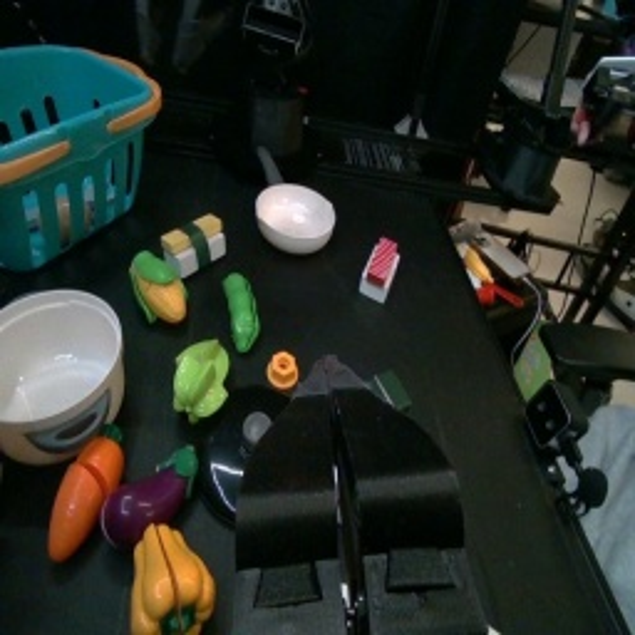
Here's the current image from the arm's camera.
Find the distance between point (373, 189) and the camera. Answer: 28.0 in.
Tell me the distance from the viewpoint to point (410, 28). Answer: 31.7 in.
What's the camera's distance to point (26, 447)? Answer: 11.5 in.
Who's farther from the camera here, point (182, 199) or point (11, 318)? Answer: Point (182, 199).
please estimate depth for point (559, 487) Answer: 15.6 in.
what is distance of point (172, 298) to the camera Answer: 16.8 in.
need distance point (410, 28) to point (26, 447) Answer: 33.4 in.
